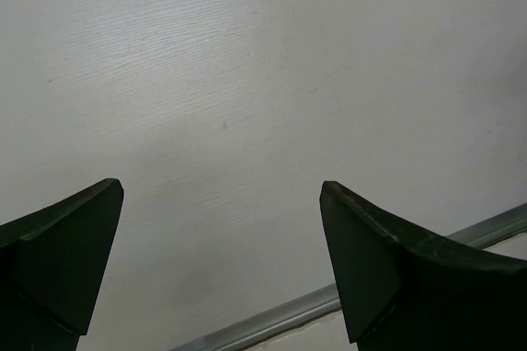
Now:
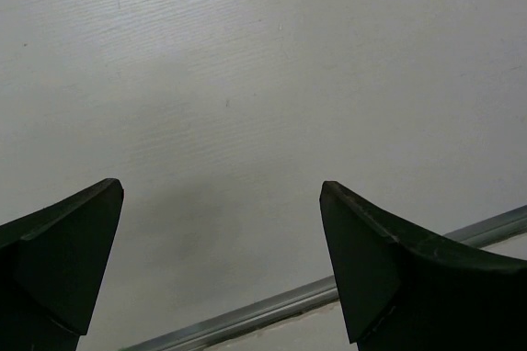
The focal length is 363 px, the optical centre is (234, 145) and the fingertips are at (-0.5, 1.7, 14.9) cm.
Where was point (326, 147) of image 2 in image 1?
[315, 161]
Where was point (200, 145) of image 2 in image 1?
[201, 163]
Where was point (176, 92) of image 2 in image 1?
[178, 117]
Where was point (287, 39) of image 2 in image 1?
[273, 68]
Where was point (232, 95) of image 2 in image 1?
[227, 118]
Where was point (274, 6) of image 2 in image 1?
[260, 42]
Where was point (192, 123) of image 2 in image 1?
[193, 144]
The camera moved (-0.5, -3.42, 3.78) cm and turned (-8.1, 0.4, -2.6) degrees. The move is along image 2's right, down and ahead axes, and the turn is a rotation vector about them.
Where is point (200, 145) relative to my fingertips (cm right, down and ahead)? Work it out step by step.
Same point in image 1: (201, 163)
Lens distortion: small
Corrected for the turn = (201, 163) rotated by (8.1, -0.4, 2.6) degrees = (199, 110)
Shift in y = 110 − 145 = -35 px
Pixels from centre = 110 − 145 = -35 px
Depth = (focal length × move down − pixels from centre × move ahead) / shift = (363 × (-3.42) − (-35) × 3.78) / (-35) = (-1241.46 − (-132.3)) / (-35) = -1109.16 / (-35) = 31.7 cm
Right of the camera = (x − centre x) × depth / focal length = (200 − 234) × 31.7 / 363 = -3.0 cm
Down from the camera = (y − centre y) × depth / focal length = (145 − 145) × 31.7 / 363 = 0.0 cm
From the fingertips = (right, down, depth) − fingertips = (-3.0, 0.0, 31.7) − (-0.5, 1.7, 14.9) = (-2.5, -1.7, 16.8) cm
Between the fingers? no
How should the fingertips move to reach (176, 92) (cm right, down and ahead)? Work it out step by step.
Same point in image 1: (178, 117)
Lens distortion: small
Corrected for the turn = (178, 117) rotated by (8.1, -0.4, 2.6) degrees = (177, 62)
Shift in y = 62 − 92 = -30 px
Pixels from centre = 62 − 145 = -83 px
Depth = (focal length × move down − pixels from centre × move ahead) / shift = (363 × (-3.42) − (-83) × 3.78) / (-30) = (-1241.46 − (-313.74)) / (-30) = -927.72 / (-30) = 30.9 cm
Right of the camera = (x − centre x) × depth / focal length = (176 − 234) × 30.9 / 363 = -4.9 cm
Down from the camera = (y − centre y) × depth / focal length = (92 − 145) × 30.9 / 363 = -4.5 cm
From the fingertips = (right, down, depth) − fingertips = (-4.9, -4.5, 30.9) − (-0.5, 1.7, 14.9) = (-4.4, -6.2, 16.0) cm
Between the fingers? no
